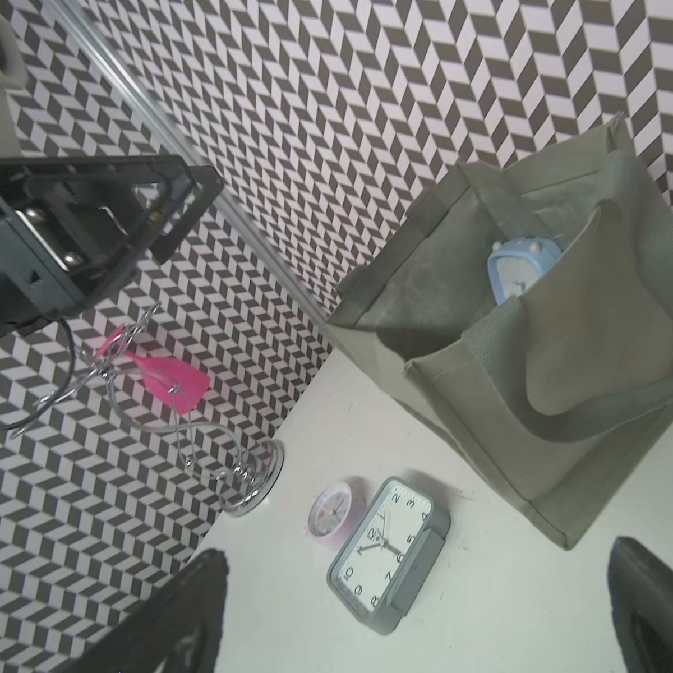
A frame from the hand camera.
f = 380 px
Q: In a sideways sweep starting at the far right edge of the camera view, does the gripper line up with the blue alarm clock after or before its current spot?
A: Before
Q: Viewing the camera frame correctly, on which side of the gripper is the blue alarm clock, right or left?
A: Right
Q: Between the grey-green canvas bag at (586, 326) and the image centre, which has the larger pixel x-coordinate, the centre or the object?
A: The object
